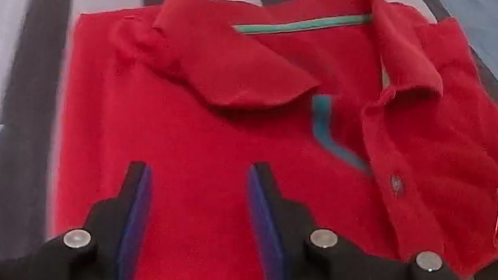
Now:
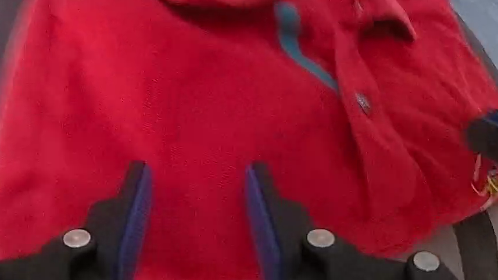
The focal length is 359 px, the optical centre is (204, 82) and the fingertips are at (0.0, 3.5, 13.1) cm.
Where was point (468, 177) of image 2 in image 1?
[490, 231]
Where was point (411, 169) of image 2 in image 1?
[439, 238]
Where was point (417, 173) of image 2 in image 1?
[444, 241]
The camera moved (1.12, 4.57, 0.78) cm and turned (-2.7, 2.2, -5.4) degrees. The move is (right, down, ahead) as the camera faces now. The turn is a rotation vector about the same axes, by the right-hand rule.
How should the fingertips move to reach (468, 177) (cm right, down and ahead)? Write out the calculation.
Same point in image 1: (490, 231)
Lens distortion: too large to triangulate
Estimated depth ≈ 14.9 cm
Right of the camera ≈ 14.3 cm
Down from the camera ≈ 5.1 cm
Offset = (right, down, depth) − fingertips = (14.3, 5.1, 14.9) − (0.0, 3.5, 13.1) = (14.3, 1.6, 1.8) cm
Is that point where the fingertips would close? no
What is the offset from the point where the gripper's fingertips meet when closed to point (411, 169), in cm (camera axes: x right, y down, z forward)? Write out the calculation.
Same point in image 1: (439, 238)
Lens distortion: too large to triangulate
Estimated depth ≈ 14.4 cm
Right of the camera ≈ 9.7 cm
Down from the camera ≈ 4.1 cm
Offset = (right, down, depth) − fingertips = (9.7, 4.1, 14.4) − (0.0, 3.5, 13.1) = (9.7, 0.6, 1.3) cm
Is that point where the fingertips would close? no
